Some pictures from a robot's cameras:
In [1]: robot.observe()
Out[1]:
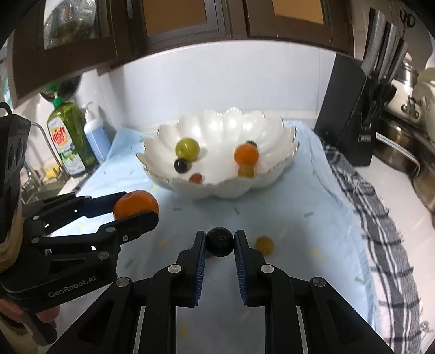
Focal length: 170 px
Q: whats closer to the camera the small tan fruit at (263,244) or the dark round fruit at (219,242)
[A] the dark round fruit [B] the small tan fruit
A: A
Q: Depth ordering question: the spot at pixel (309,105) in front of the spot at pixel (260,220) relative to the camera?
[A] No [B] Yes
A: A
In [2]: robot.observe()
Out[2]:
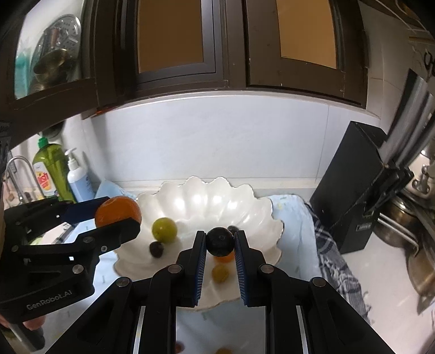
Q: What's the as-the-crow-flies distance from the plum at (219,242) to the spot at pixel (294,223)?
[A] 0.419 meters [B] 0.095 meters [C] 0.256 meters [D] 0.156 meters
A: C
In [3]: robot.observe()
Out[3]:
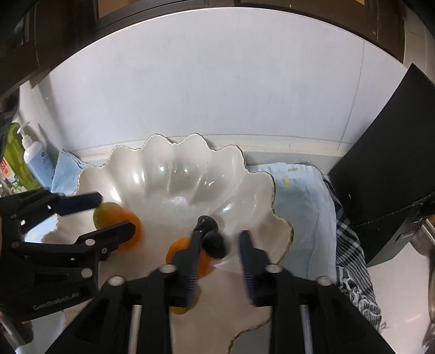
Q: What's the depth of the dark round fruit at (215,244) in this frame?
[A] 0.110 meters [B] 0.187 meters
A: A
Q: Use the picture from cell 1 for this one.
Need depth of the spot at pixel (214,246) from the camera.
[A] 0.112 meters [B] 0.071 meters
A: A
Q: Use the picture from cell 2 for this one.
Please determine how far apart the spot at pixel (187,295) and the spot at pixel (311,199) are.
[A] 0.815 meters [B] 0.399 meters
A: B
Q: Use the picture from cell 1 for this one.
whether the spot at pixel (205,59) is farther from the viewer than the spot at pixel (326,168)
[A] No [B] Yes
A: B
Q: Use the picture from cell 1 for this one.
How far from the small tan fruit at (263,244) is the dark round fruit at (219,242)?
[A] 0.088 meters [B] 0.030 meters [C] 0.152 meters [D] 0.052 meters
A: A
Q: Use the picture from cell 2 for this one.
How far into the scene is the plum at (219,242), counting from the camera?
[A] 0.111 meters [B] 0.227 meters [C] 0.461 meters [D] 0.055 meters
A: A
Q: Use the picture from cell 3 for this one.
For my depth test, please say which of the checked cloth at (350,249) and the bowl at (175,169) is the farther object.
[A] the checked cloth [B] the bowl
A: B
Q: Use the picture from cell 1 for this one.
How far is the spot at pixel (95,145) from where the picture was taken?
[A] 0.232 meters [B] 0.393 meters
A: B
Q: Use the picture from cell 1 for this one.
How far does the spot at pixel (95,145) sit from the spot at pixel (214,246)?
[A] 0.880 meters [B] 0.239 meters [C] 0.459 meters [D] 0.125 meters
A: C
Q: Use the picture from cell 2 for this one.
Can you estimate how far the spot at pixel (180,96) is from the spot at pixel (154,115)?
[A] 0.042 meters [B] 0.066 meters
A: B
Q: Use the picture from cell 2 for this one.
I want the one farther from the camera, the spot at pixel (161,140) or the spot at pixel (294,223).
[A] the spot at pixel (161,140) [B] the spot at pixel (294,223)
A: A
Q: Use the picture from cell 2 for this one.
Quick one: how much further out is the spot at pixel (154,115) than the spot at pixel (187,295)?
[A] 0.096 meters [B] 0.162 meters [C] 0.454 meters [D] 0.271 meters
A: D
